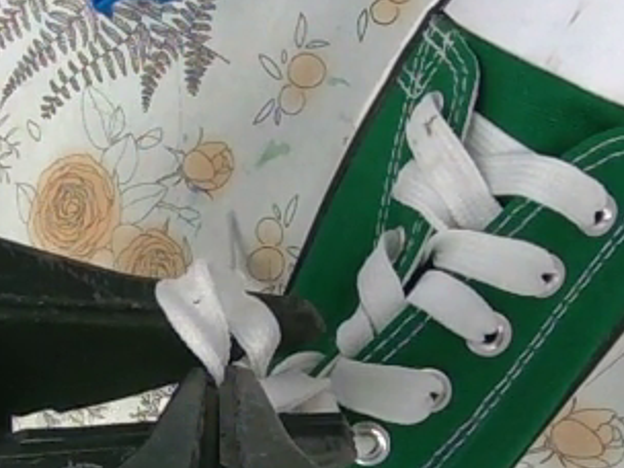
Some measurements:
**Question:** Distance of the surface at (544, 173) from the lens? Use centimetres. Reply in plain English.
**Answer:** The surface at (544, 173) appears at a camera distance of 19.4 centimetres.

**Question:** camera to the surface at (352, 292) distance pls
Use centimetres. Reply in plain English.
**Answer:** The surface at (352, 292) lies at roughly 22.2 centimetres from the camera.

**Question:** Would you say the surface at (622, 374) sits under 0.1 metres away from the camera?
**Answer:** No.

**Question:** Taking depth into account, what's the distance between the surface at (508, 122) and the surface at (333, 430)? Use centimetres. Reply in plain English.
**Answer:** The real-world distance between the surface at (508, 122) and the surface at (333, 430) is approximately 8.4 centimetres.

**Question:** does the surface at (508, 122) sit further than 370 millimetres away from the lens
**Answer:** No.

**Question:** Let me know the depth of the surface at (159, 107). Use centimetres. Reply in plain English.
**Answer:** In this image, the depth of the surface at (159, 107) is roughly 30.2 centimetres.

